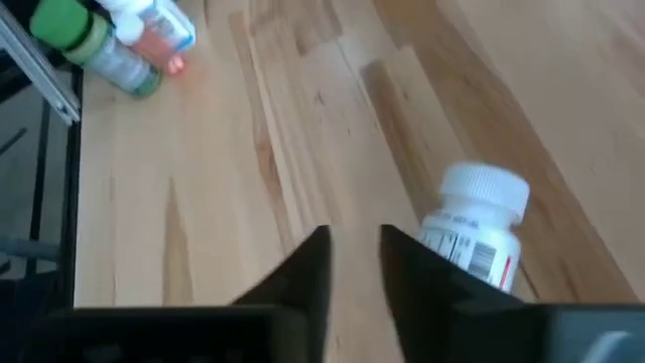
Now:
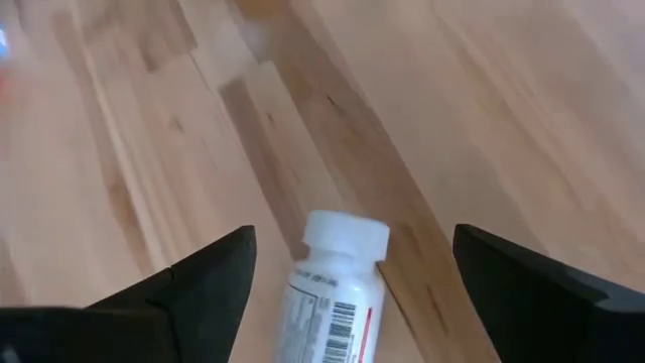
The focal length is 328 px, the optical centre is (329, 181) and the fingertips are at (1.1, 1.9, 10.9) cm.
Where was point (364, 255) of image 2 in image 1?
[505, 206]
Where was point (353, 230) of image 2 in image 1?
[496, 181]
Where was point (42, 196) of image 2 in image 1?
[204, 150]
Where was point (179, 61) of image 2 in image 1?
[327, 46]
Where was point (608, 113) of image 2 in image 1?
out of view
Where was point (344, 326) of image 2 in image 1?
[483, 266]
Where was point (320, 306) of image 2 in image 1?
[461, 243]
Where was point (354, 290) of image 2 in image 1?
[494, 236]
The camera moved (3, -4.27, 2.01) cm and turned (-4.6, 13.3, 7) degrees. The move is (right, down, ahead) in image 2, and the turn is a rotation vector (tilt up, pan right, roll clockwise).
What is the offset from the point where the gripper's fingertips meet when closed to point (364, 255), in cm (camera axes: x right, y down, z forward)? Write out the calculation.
In image 1: (505, 206)
Lens distortion: small
Without the rotation = (505, 206) rotated by (4.6, -13.3, -7) degrees = (416, 163)
Shift in y = 163 - 255 = -92 px
Pixels from centre = 163 - 181 = -18 px
Depth = (focal length × move down - pixels from centre × move ahead) / shift = (328 × (-4.27) - (-18) × 2.01) / (-92) = (-1400.56 - (-36.18)) / (-92) = -1364.38 / (-92) = 14.8 cm
Right of the camera = (x - centre x) × depth / focal length = (364 - 329) × 14.8 / 328 = 1.6 cm
Down from the camera = (y - centre y) × depth / focal length = (255 - 181) × 14.8 / 328 = 3.3 cm
Offset = (right, down, depth) - fingertips = (1.6, 3.3, 14.8) - (1.1, 1.9, 10.9) = (0.5, 1.4, 3.9) cm
Between the fingers? no
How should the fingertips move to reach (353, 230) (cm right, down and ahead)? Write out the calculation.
In image 1: (496, 181)
Lens distortion: small
Without the rotation = (496, 181) rotated by (4.6, -13.3, -7) degrees = (407, 141)
Shift in y = 141 - 230 = -89 px
Pixels from centre = 141 - 181 = -40 px
Depth = (focal length × move down - pixels from centre × move ahead) / shift = (328 × (-4.27) - (-40) × 2.01) / (-89) = (-1400.56 - (-80.4)) / (-89) = -1320.16 / (-89) = 14.8 cm
Right of the camera = (x - centre x) × depth / focal length = (353 - 329) × 14.8 / 328 = 1.1 cm
Down from the camera = (y - centre y) × depth / focal length = (230 - 181) × 14.8 / 328 = 2.2 cm
Offset = (right, down, depth) - fingertips = (1.1, 2.2, 14.8) - (1.1, 1.9, 10.9) = (0.0, 0.3, 3.9) cm
Between the fingers? no
